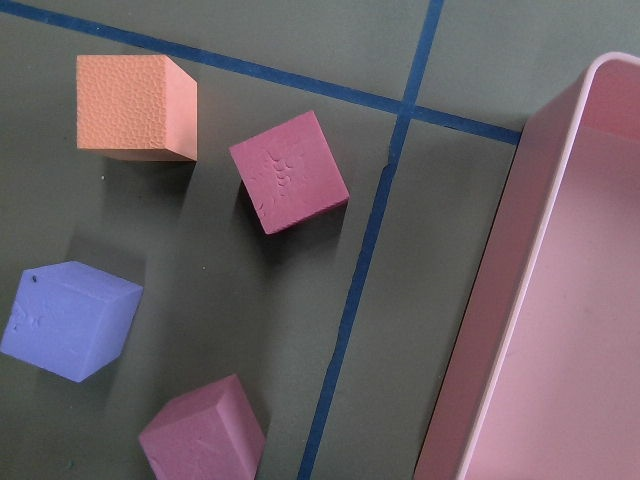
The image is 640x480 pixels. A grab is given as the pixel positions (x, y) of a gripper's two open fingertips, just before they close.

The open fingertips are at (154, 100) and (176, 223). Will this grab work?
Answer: No

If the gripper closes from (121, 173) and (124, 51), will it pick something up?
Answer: Yes

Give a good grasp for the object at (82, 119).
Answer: [[128, 173], [133, 51]]

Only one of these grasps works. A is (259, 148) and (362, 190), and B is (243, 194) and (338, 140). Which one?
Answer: B

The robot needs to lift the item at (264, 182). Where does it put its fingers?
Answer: [[242, 200], [346, 153]]

